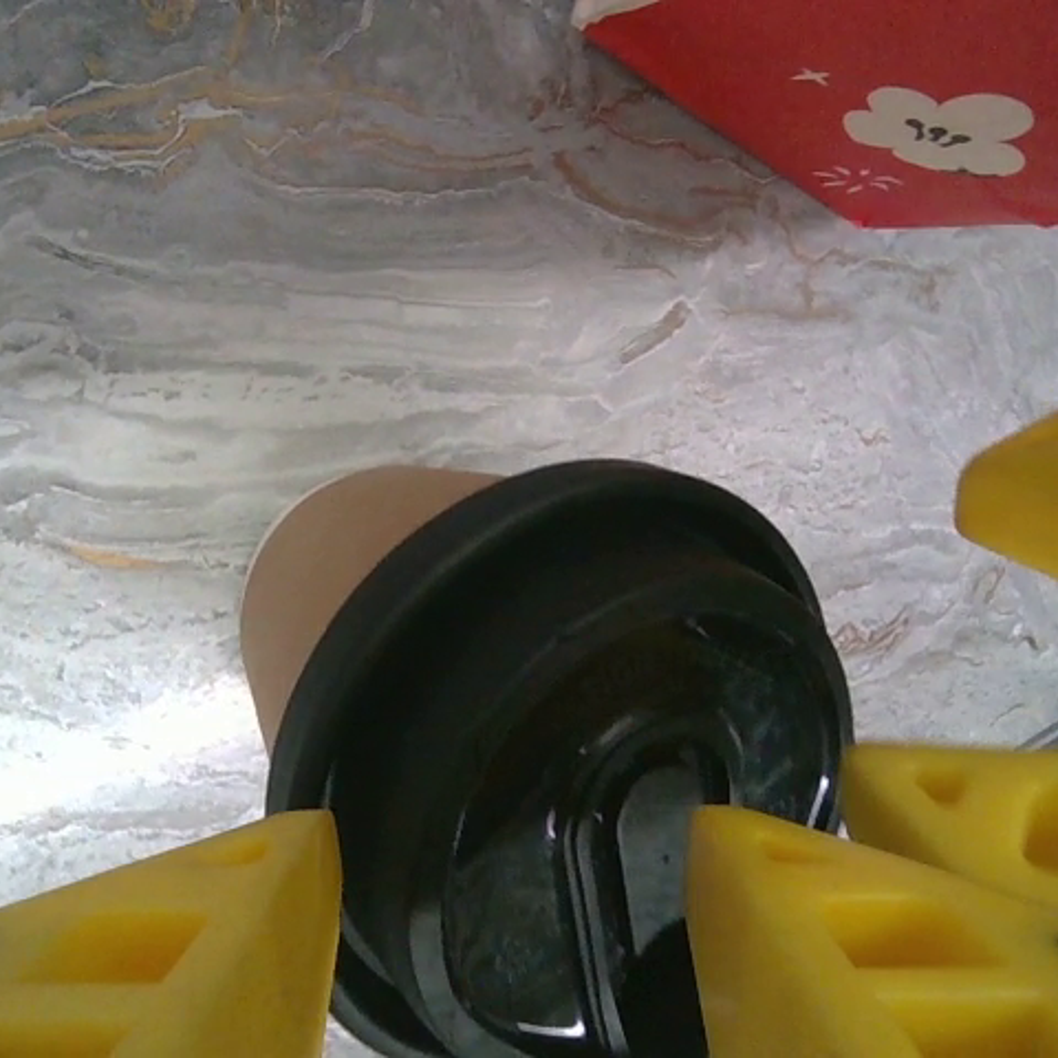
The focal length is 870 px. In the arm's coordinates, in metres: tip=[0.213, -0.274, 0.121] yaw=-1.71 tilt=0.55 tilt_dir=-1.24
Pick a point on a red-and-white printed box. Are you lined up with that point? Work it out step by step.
Red-and-white printed box: at (909, 111)
Where the gripper would land: (502, 849)
Gap right in the picture ≈ 0.116 m
Gap up in the picture ≈ 0.098 m
Picture right, in the arm's axes = (cos(yaw), sin(yaw)) = (cos(-1.71), sin(-1.71)) = (-0.139, -0.990)
Picture up, in the arm's axes = (-sin(yaw), cos(yaw)) = (0.990, -0.139)
Move = gap right × picture right + gap up × picture up = 0.116 × (-0.139, -0.990) + 0.098 × (0.990, -0.139) = (0.081, -0.128) m
New position = tip + move = (0.213, -0.274) + (0.081, -0.128) = (0.294, -0.402) m
Length of the move = √(0.081² + (-0.128)²) = 0.151 m
Lined up (within 0.02 m)? 0.151 ≥ 0.02, so no
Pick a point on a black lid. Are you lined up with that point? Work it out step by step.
Black lid: at (589, 660)
Where the gripper would land: (502, 849)
Gap right in the picture ≈ 0.010 m
Gap up in the picture ≈ 0.021 m
Picture right, in the arm's axes = (cos(yaw), sin(yaw)) = (cos(-1.71), sin(-1.71)) = (-0.139, -0.990)
Picture up, in the arm's axes = (-sin(yaw), cos(yaw)) = (0.990, -0.139)
Move = gap right × picture right + gap up × picture up = 0.010 × (-0.139, -0.990) + 0.021 × (0.990, -0.139) = (0.019, -0.013) m
New position = tip + move = (0.213, -0.274) + (0.019, -0.013) = (0.232, -0.287) m
Length of the move = √(0.019² + (-0.013)²) = 0.023 m
Lined up (within 0.02 m)? 0.023 ≥ 0.02, so no
